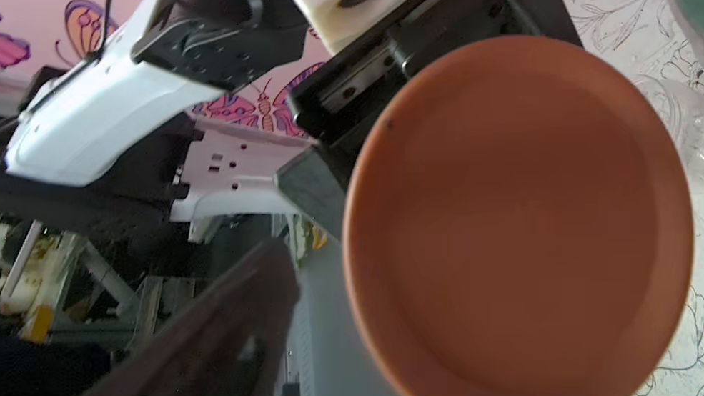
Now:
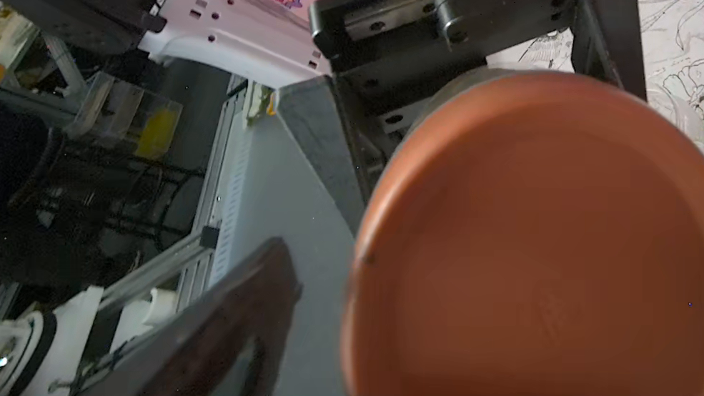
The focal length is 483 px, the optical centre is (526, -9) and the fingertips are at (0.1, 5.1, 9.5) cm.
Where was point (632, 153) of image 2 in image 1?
[543, 77]
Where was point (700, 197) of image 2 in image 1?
[610, 93]
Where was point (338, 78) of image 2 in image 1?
[329, 149]
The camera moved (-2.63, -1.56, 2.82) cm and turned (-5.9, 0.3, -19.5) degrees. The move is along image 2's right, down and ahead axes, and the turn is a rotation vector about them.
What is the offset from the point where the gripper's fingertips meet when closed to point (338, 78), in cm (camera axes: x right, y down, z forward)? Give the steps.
Same point in image 1: (329, 149)
Lens distortion: small, but non-square pixels can throw off triangulation
Estimated depth: about 15.9 cm
Right of the camera: about -6.2 cm
Down from the camera: about 2.7 cm
Offset = (right, down, depth) - fingertips = (-6.2, 2.7, 15.9) - (0.1, 5.1, 9.5) = (-6.3, -2.4, 6.4) cm
Between the fingers? no
